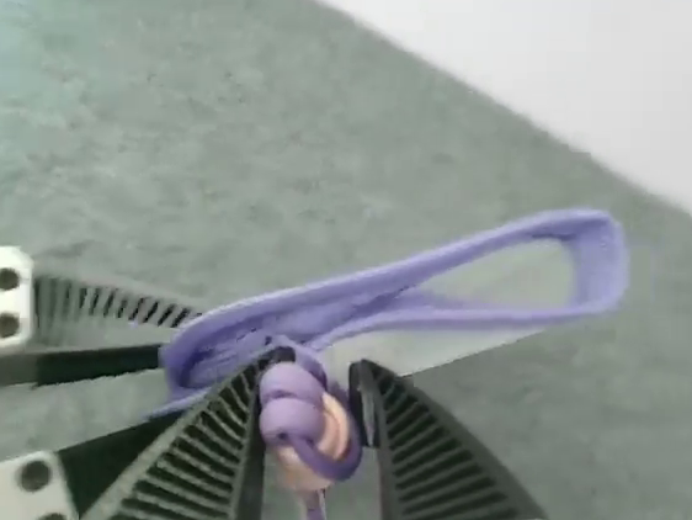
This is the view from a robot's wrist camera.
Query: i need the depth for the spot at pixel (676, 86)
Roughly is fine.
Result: 40 centimeters
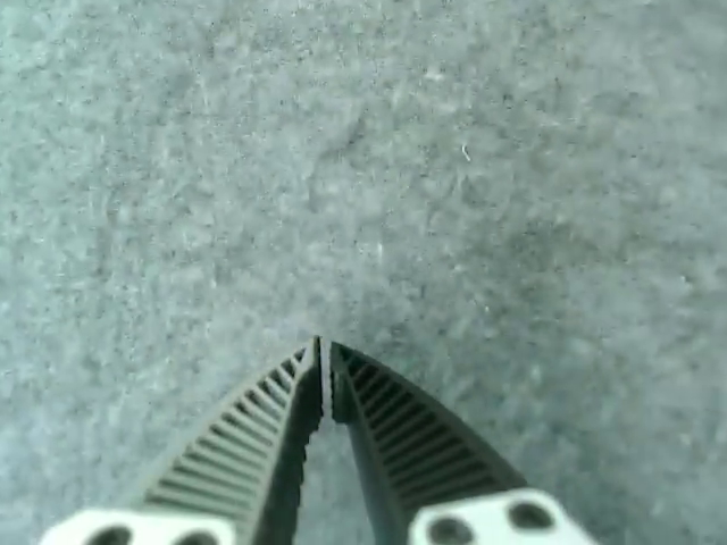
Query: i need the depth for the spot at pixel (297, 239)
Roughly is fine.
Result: 18 centimeters
